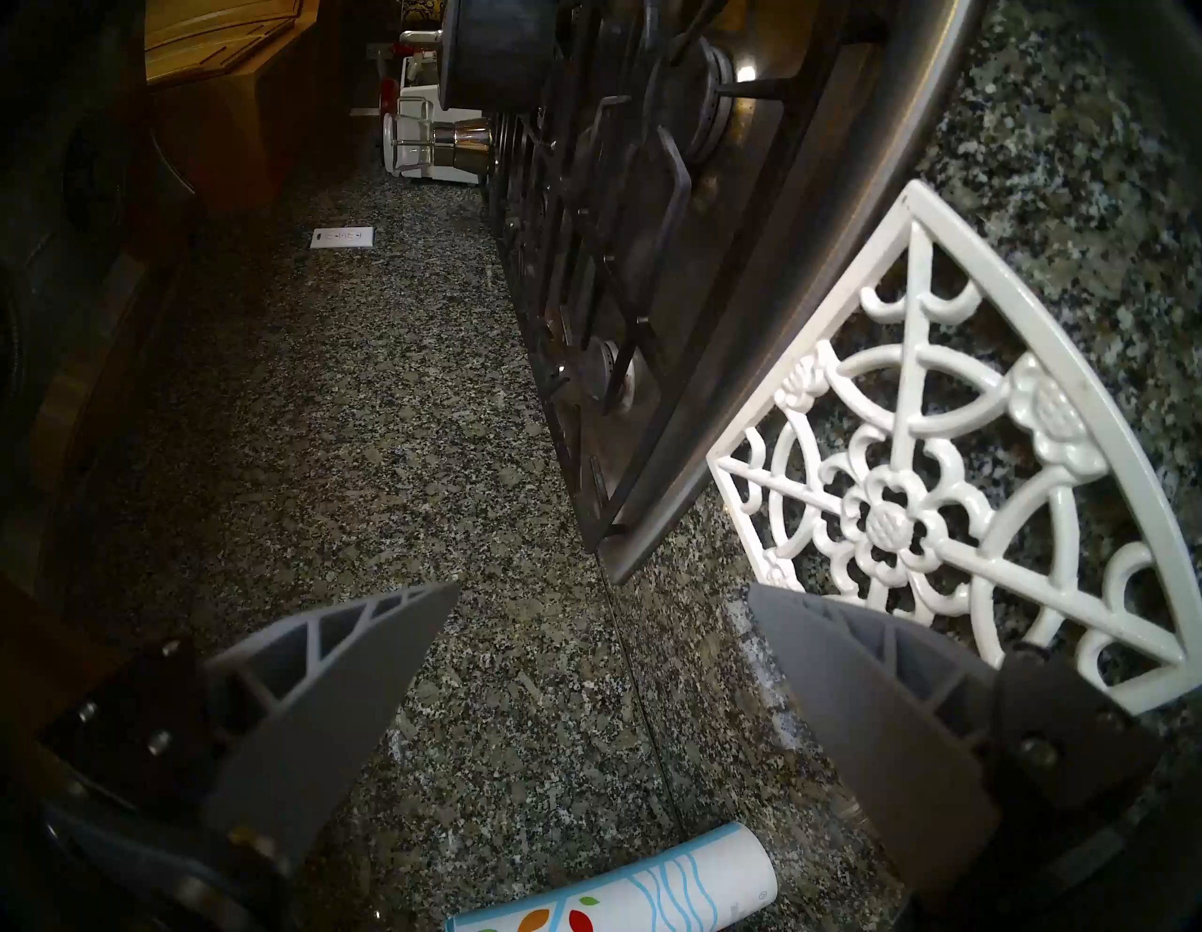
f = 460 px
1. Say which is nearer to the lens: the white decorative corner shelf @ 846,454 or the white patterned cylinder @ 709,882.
the white decorative corner shelf
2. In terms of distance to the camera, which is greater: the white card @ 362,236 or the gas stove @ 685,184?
the white card
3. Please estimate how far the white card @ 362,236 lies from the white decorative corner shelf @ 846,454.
approximately 0.939 meters
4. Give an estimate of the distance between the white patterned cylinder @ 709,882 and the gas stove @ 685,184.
approximately 0.425 meters
